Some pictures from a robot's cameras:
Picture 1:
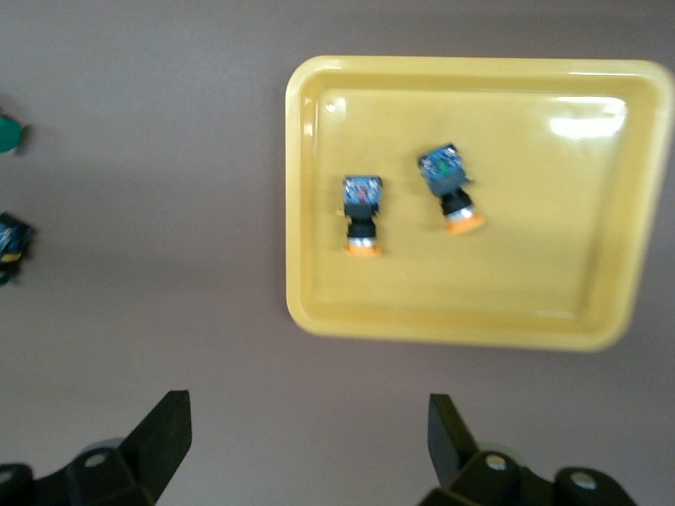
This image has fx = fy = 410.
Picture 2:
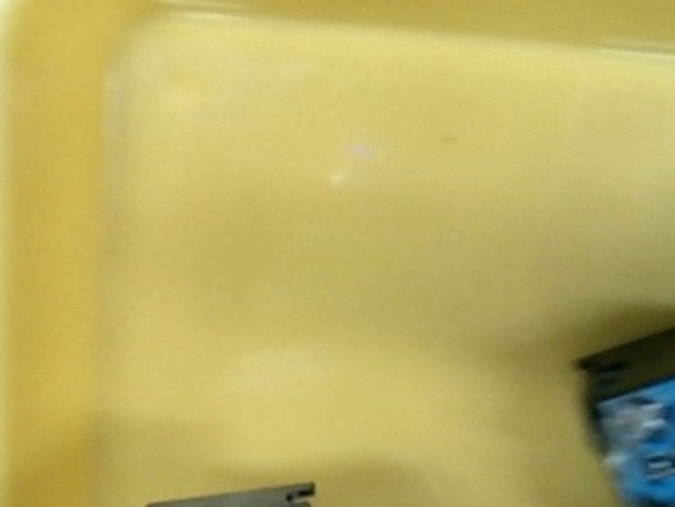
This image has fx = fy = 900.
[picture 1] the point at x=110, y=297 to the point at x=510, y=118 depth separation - 0.082 metres
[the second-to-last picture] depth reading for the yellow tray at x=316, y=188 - 0.413 metres
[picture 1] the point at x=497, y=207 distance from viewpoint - 0.403 metres
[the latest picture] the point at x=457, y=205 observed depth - 0.187 metres
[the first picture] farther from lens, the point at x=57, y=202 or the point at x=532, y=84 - The point at x=57, y=202
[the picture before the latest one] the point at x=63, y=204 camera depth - 0.439 metres
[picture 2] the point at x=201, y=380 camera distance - 0.195 metres
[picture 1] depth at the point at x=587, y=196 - 0.393 metres
